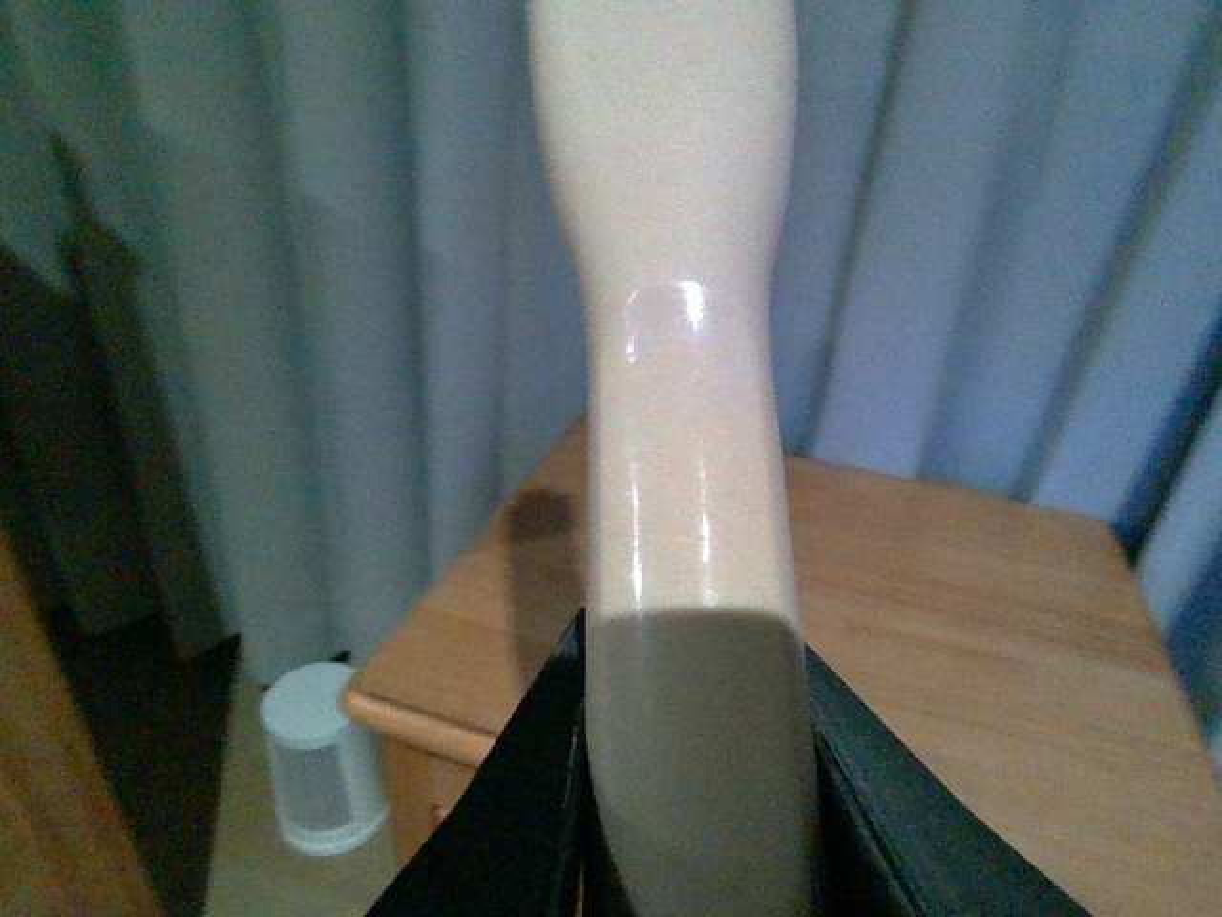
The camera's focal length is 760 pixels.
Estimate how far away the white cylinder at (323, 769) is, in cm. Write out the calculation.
Actual span ≈ 19.5 cm
Edges: (305, 667), (339, 853)
Apparent span = √((339 - 305)² + (853 - 667)²) = 189 px
Distance from the camera = focal length · actual span / apparent span = 760 · 19.5 / 189 = 78.4 cm
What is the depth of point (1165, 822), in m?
0.389
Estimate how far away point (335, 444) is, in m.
0.773
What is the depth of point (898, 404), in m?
0.619
